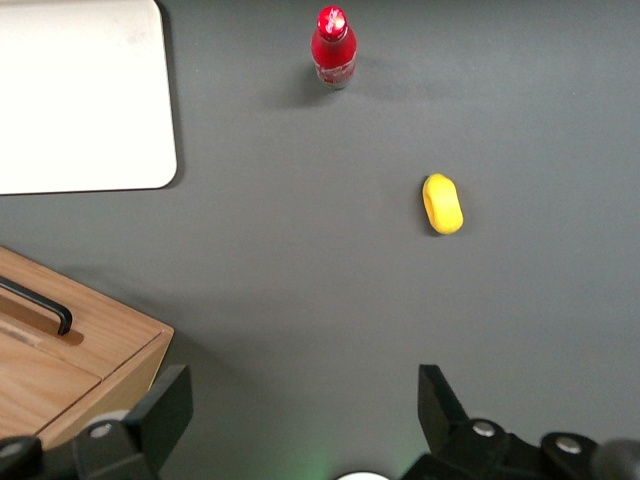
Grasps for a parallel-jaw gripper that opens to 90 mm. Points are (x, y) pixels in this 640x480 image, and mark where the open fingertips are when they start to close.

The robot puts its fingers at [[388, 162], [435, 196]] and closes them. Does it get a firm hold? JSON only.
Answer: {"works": false, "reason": "finger_hits_object"}

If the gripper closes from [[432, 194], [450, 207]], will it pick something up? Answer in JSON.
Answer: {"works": false, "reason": "too_narrow"}

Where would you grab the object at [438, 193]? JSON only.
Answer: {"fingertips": [[417, 209], [459, 197]]}

